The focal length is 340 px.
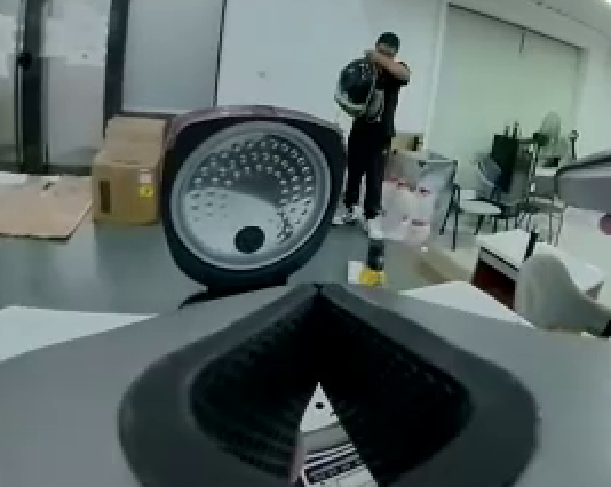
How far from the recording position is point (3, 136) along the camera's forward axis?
2.524 m

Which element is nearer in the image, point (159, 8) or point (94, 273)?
point (94, 273)

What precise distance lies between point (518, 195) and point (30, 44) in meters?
5.325

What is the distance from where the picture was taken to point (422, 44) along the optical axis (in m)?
3.087

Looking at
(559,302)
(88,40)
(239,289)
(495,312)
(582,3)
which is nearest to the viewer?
(239,289)

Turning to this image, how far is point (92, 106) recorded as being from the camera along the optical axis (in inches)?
106.11

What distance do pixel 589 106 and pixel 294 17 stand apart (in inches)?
200.68

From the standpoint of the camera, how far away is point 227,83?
108.22 inches

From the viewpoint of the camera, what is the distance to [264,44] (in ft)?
8.700

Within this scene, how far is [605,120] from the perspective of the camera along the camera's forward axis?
4.351 meters

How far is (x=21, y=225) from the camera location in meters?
2.158

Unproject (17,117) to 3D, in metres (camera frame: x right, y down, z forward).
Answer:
(-2.634, -0.916, 2.480)

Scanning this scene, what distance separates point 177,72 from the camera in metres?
2.781

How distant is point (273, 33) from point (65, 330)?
2831 millimetres

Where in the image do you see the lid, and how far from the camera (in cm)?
[252,197], 49.0 cm

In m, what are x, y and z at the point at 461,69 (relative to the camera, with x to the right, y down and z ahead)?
(1.842, -1.909, 3.418)

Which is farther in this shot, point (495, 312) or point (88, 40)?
point (88, 40)

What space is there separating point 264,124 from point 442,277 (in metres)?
2.432
